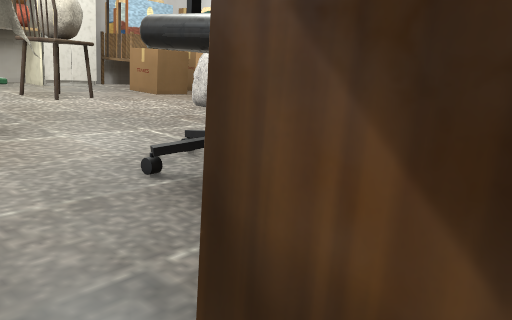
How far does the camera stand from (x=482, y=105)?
0.245 metres

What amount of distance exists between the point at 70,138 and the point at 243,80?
1587mm

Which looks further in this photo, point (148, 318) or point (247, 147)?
point (148, 318)

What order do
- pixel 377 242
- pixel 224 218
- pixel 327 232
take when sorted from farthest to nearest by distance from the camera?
pixel 224 218 > pixel 327 232 > pixel 377 242

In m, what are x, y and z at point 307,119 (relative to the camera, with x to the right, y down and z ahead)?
(0.042, -0.033, 0.329)

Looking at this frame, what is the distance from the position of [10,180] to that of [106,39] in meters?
4.060

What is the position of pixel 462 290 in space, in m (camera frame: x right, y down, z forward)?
(0.135, 0.086, 0.266)

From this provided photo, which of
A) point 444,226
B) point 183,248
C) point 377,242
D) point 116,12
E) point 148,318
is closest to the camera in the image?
point 444,226

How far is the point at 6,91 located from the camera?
337.2 centimetres

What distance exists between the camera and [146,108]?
9.729 ft

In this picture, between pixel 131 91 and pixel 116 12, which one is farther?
pixel 116 12

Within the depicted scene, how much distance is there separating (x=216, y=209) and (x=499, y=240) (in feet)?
0.829

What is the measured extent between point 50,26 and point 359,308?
133.46 inches

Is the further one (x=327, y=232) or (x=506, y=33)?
(x=327, y=232)

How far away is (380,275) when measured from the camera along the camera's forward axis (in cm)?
30.4

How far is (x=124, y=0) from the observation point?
457.5 centimetres

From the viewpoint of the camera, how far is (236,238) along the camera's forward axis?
0.401 m

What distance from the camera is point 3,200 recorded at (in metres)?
0.988

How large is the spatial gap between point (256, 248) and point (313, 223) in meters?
0.074

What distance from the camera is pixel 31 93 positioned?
3366 mm

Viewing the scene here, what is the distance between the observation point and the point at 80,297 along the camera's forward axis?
0.622 meters

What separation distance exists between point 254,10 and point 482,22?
0.596ft

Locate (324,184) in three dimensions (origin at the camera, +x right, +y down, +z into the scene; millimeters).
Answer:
(55, 20, 326)
